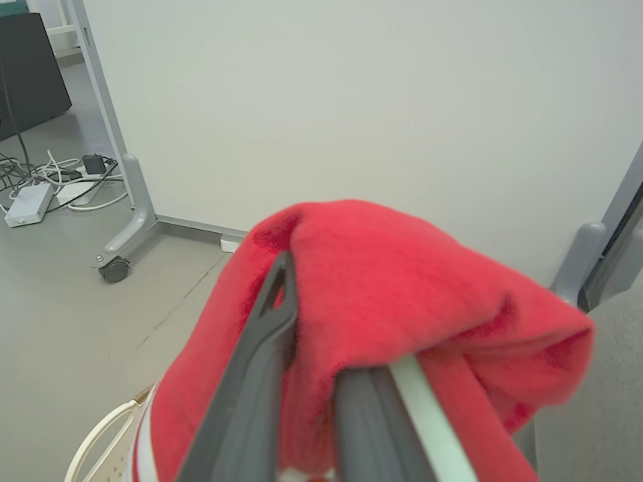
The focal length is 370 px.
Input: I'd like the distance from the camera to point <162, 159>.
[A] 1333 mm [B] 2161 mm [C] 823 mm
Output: [C] 823 mm
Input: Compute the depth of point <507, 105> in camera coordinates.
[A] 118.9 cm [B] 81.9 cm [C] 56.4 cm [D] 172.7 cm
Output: [C] 56.4 cm
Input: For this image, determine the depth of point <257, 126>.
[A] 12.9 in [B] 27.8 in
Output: [B] 27.8 in
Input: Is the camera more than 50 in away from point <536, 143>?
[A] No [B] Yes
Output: [A] No
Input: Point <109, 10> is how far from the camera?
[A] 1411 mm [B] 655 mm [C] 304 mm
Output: [B] 655 mm
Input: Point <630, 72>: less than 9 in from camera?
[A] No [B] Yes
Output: [A] No
